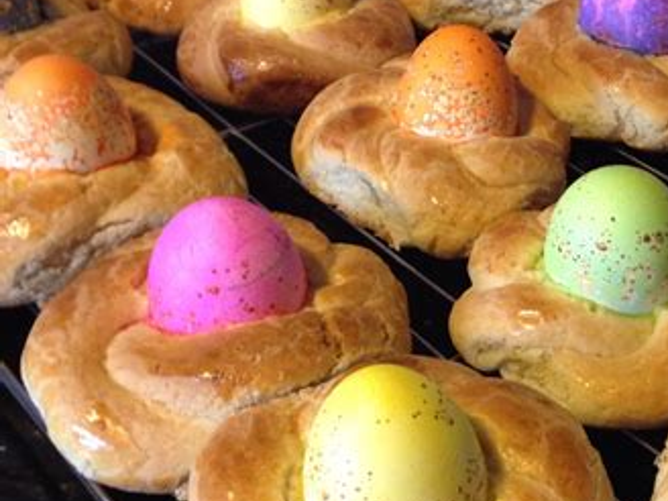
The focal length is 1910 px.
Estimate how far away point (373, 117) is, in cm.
63.4
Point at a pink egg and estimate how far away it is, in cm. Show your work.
Location: (223, 267)
Edges: (147, 284), (298, 253)
Span in the image = √((298 − 147)² + (284 − 253)²) = 154 px
Physical span ≈ 4.3 cm
Distance from the camera = focal length × physical span ÷ span in the image = 1910 × 4.3 ÷ 154 = 53.3 cm
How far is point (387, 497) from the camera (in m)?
0.47
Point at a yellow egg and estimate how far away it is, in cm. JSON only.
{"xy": [394, 465], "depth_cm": 46.8}
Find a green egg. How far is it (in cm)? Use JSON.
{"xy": [618, 241], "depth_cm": 55.1}
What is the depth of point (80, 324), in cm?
54.4
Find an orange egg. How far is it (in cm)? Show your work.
Location: (457, 86)
Edges: (406, 70), (514, 104)
Span in the image = √((514 − 406)² + (104 − 70)²) = 113 px
Physical span ≈ 3.7 cm
Distance from the camera = focal length × physical span ÷ span in the image = 1910 × 3.7 ÷ 113 = 62.5 cm
